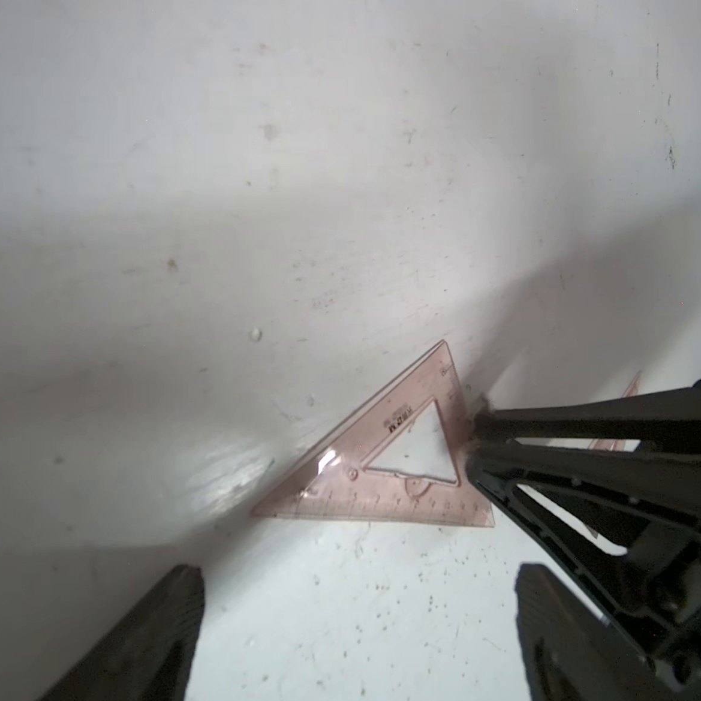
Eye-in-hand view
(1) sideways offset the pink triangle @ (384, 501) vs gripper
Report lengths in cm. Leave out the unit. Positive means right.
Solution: +0.8
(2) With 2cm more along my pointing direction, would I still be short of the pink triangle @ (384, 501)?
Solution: Yes
